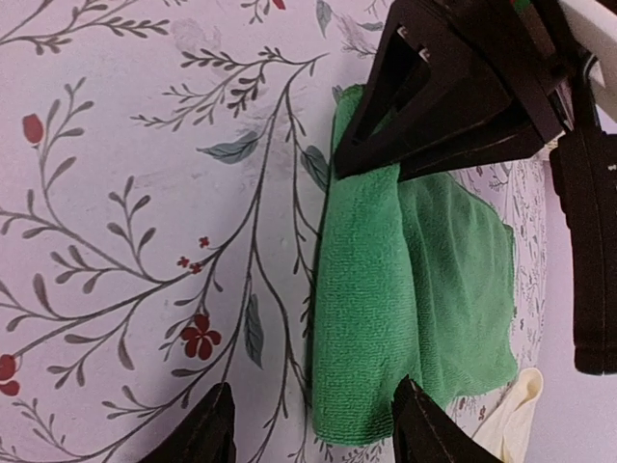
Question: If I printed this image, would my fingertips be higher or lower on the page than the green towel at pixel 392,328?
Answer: lower

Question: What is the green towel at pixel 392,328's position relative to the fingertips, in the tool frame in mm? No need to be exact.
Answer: right by 29 / up by 6 / forward by 25

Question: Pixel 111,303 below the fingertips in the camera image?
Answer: no

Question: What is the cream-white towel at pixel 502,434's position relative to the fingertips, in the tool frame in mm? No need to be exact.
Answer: right by 222 / down by 248 / forward by 93

